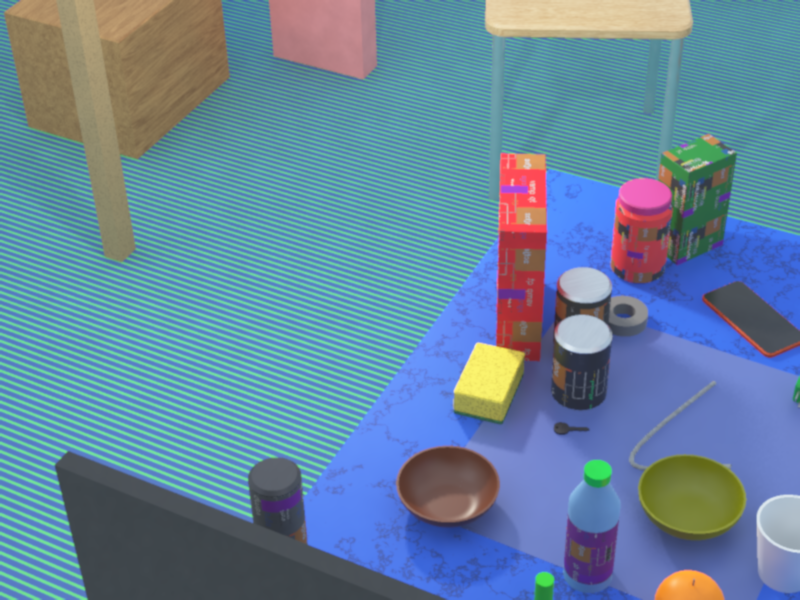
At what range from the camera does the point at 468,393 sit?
6.271ft

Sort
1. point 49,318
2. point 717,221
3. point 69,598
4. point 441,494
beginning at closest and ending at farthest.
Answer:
point 441,494
point 717,221
point 69,598
point 49,318

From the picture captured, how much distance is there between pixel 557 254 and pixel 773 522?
24.19 inches

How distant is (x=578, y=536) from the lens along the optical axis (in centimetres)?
165.5

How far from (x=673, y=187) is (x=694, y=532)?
58.1cm

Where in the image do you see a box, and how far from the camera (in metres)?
[697,195], 2.102 metres

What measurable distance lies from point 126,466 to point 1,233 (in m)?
0.83

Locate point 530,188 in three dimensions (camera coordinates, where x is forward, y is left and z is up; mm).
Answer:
(1946, -173, 148)

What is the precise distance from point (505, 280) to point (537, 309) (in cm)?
6.5

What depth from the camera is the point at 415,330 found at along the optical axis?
3.06 m

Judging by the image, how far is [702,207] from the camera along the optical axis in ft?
6.97

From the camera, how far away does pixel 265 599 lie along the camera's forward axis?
4.217ft

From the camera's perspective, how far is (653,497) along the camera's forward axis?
1806 millimetres

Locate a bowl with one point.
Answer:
(691, 496)

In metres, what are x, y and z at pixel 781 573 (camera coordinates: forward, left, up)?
(1.678, -0.435, -0.312)

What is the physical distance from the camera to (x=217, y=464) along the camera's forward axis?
2.78m

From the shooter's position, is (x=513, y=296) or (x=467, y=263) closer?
(x=513, y=296)

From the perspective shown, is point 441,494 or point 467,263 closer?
point 441,494

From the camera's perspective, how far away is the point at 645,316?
205.5cm
